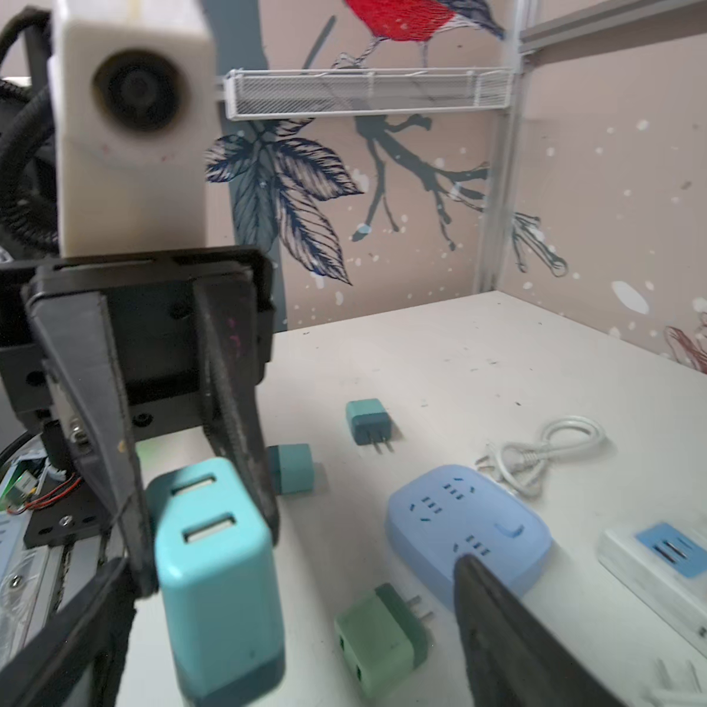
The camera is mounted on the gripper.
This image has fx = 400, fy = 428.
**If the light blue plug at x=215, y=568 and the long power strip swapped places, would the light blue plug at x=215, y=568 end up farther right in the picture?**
yes

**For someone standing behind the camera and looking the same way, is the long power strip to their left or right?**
right

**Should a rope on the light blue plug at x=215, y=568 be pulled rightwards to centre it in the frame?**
yes

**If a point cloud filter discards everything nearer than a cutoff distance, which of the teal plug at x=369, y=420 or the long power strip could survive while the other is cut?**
the teal plug

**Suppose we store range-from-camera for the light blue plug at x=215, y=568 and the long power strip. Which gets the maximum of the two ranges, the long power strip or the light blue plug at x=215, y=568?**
the long power strip

